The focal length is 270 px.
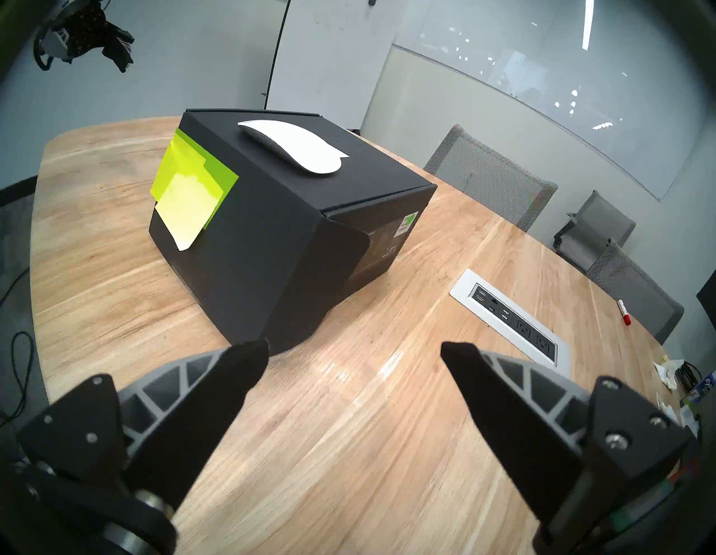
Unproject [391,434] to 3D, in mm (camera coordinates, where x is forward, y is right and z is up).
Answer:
(245, 35, -157)

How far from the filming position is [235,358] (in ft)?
0.285

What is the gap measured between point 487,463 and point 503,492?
0.034 m

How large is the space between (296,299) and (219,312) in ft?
0.272

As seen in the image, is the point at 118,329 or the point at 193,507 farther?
the point at 118,329

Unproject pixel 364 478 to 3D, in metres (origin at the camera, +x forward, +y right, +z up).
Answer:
(0.209, 0.008, -0.176)

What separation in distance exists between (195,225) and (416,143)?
2.775m

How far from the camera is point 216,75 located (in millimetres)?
1628

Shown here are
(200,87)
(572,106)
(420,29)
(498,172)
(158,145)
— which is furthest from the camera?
(420,29)

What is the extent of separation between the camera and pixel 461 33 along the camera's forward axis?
2002mm

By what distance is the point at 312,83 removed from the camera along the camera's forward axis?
2.006 meters

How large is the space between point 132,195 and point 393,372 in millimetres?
441

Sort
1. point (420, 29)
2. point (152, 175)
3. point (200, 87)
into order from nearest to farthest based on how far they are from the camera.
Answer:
point (152, 175), point (200, 87), point (420, 29)

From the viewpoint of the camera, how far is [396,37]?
91.10 inches

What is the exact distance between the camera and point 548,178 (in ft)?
6.760

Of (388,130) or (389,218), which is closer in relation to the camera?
(389,218)

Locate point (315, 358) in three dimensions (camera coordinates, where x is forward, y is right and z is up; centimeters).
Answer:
(27.9, -4.1, -9.2)

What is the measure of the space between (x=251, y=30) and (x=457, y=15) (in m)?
1.735

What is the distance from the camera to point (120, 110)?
1.306 meters

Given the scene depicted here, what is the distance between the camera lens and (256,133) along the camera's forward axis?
0.766ft

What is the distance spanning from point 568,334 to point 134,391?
2.154 ft

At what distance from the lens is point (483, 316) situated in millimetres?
431

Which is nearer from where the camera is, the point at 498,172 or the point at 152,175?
the point at 152,175
